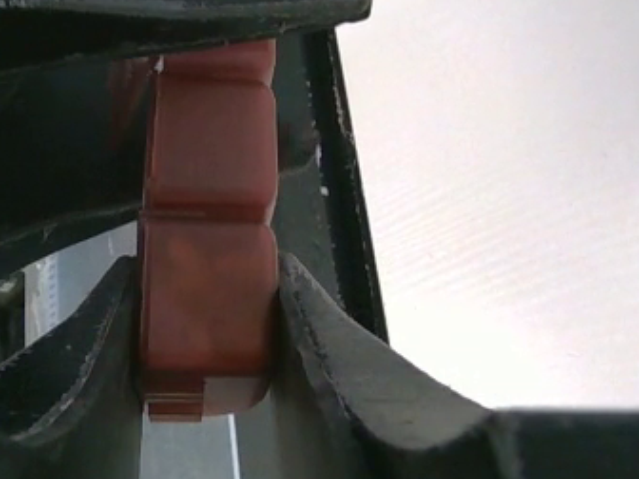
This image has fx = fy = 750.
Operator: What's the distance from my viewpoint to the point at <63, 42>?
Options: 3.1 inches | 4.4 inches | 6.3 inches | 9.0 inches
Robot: 4.4 inches
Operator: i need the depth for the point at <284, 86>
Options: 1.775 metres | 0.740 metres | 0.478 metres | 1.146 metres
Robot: 0.478 metres
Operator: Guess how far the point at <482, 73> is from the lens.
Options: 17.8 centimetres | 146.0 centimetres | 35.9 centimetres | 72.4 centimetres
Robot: 35.9 centimetres
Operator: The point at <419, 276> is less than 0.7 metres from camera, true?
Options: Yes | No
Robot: Yes
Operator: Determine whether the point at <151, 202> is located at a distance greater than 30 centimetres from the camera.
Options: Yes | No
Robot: No
